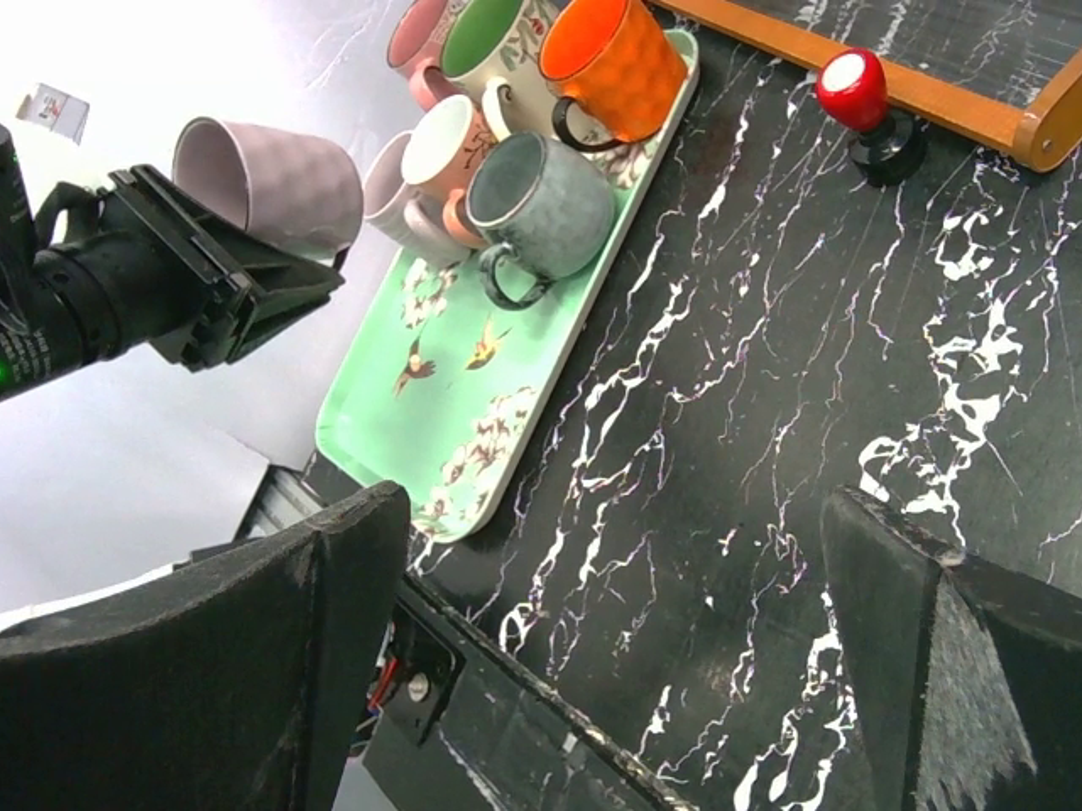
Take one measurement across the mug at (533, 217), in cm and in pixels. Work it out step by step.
True size ≈ 10.6 cm
Edge pixels: (490, 155), (573, 274)
Size in pixels = √((573 - 490)² + (274 - 155)²) = 145 px
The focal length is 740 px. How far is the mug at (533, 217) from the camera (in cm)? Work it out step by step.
Distance from the camera = focal length × true size / size in pixels = 740 × 10.6 / 145 = 54.1 cm
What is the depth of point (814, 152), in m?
0.477
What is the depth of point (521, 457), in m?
0.551
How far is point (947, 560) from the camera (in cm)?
9.9
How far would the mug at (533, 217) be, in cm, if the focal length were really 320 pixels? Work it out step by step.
Distance from the camera = focal length × true size / size in pixels = 320 × 10.6 / 145 = 23.4 cm
